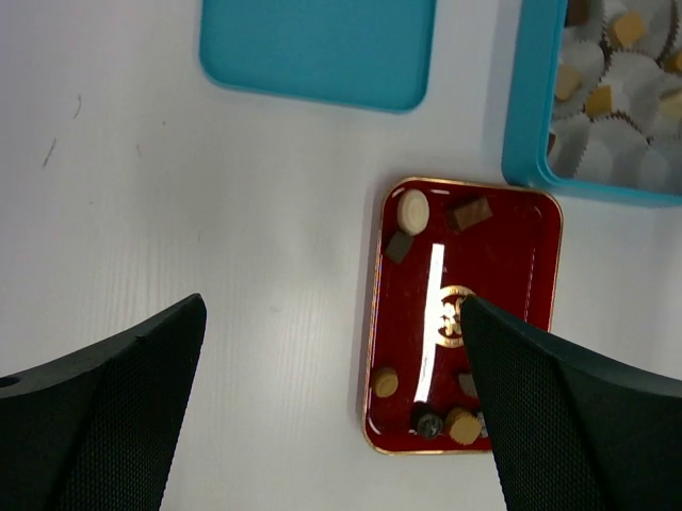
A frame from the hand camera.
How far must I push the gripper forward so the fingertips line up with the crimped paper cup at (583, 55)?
282 millimeters
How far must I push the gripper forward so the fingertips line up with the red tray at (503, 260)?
158 millimeters
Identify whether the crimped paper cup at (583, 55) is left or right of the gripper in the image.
Right
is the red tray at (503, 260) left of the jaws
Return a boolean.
False
